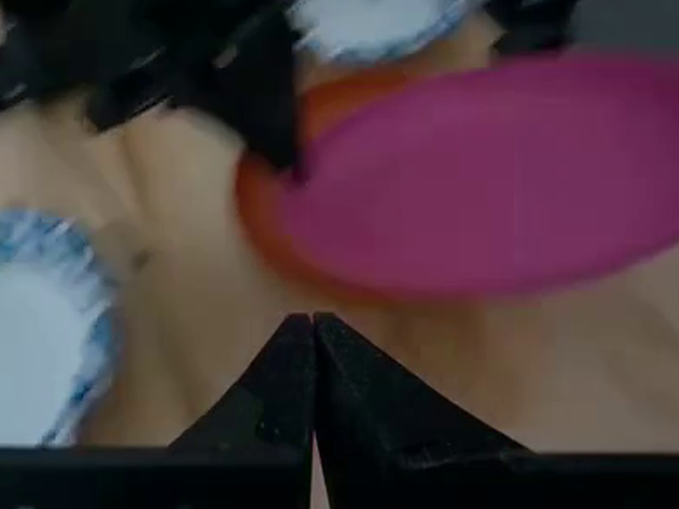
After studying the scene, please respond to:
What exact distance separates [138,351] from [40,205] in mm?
173

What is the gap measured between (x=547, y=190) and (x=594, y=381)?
0.479 feet

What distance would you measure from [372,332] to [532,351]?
0.10 meters

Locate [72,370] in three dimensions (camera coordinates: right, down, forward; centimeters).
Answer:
(-14.7, 6.4, 29.3)

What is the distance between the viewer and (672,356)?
0.35m

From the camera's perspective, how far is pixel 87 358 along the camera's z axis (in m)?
0.26

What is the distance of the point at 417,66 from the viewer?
494 millimetres

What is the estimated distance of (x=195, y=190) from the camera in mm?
442

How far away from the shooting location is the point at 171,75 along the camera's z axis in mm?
270

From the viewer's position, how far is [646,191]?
0.23 meters

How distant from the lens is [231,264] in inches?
15.85

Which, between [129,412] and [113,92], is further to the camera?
[129,412]

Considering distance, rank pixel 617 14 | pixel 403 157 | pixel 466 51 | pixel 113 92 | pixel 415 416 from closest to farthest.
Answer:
pixel 415 416
pixel 113 92
pixel 403 157
pixel 466 51
pixel 617 14

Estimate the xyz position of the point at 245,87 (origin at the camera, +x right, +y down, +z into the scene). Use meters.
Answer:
(-0.046, -0.082, 0.270)

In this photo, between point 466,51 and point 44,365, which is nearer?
point 44,365

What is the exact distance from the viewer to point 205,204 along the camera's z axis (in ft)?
1.42

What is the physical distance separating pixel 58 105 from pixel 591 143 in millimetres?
462

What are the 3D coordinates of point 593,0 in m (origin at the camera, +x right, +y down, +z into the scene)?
(0.697, -0.706, 1.643)

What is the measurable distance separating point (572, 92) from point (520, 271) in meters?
0.13

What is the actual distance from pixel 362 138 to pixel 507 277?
0.468ft

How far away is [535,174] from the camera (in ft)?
0.88

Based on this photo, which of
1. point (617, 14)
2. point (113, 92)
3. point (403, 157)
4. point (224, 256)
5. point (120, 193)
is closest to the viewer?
point (113, 92)

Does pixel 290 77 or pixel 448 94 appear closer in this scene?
pixel 290 77
